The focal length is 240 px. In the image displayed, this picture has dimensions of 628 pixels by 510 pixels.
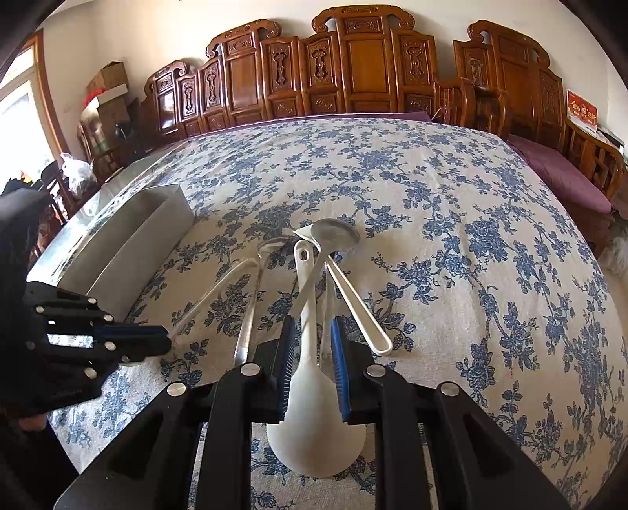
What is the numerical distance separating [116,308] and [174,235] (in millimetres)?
113

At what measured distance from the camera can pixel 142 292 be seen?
0.703 ft

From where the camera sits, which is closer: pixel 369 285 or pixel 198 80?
pixel 369 285

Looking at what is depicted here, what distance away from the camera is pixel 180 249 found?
0.829 ft

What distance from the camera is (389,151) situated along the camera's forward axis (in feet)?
1.166

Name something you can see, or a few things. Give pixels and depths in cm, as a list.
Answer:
- cream spoon [212,290]: 20.1 cm
- white rice paddle [314,424]: 10.4 cm
- long white spoon [361,310]: 16.2 cm
- floral tablecloth [471,220]: 21.6 cm
- tray [130,243]: 19.2 cm

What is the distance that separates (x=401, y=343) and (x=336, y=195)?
0.612 ft

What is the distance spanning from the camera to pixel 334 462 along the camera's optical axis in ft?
0.312

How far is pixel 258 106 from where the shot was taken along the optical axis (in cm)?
113.4

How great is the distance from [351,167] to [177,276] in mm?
264

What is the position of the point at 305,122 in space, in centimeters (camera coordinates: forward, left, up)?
(55.0, 1.7, 37.0)

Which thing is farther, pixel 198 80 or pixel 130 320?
pixel 198 80

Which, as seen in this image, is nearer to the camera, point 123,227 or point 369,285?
point 369,285

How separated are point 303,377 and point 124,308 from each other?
0.655 ft

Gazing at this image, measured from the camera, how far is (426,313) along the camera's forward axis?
15.7 centimetres

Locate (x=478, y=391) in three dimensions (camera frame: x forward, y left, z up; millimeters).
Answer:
(109, -104, -79)

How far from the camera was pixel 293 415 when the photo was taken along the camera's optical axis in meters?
0.108

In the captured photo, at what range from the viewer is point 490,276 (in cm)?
16.6
